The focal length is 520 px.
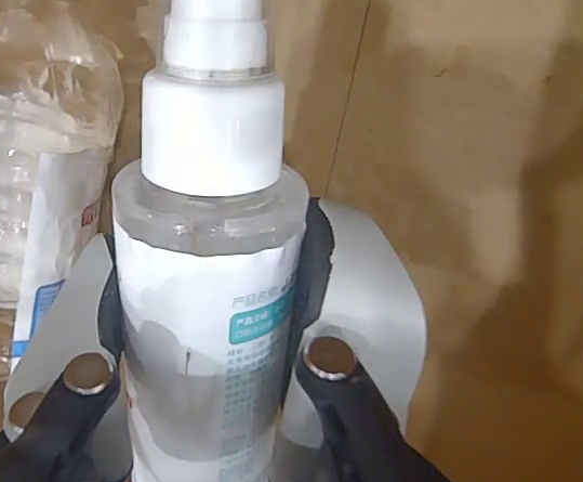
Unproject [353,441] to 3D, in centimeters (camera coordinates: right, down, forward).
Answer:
(0.9, 2.9, 7.7)

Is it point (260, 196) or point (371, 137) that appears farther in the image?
point (371, 137)

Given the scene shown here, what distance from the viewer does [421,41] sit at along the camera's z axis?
151mm

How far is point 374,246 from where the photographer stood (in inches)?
4.33

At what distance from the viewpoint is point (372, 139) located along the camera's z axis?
0.533 ft

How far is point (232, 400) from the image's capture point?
105mm

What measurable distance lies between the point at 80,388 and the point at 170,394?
0.088 ft

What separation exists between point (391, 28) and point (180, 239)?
9.8 cm

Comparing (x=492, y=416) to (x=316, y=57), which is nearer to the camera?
(x=316, y=57)

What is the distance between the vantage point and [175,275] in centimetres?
9.2

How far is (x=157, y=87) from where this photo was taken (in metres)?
0.085

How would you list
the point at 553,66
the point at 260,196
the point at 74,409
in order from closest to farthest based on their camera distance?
1. the point at 74,409
2. the point at 260,196
3. the point at 553,66

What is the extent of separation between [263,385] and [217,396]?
0.42 inches

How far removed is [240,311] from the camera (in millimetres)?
97

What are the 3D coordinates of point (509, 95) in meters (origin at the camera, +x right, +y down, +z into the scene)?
(0.060, -0.040, 0.151)

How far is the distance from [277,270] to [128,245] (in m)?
0.028

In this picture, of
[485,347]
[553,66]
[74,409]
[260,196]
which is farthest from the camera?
[485,347]

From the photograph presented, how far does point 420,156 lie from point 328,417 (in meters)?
0.100

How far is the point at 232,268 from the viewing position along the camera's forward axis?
0.092 m

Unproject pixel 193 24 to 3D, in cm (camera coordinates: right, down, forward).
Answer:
(-1.6, -3.4, 8.1)

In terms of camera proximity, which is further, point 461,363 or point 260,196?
point 461,363

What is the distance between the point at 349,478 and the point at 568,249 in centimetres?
11.8

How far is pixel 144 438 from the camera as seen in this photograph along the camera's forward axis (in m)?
0.114
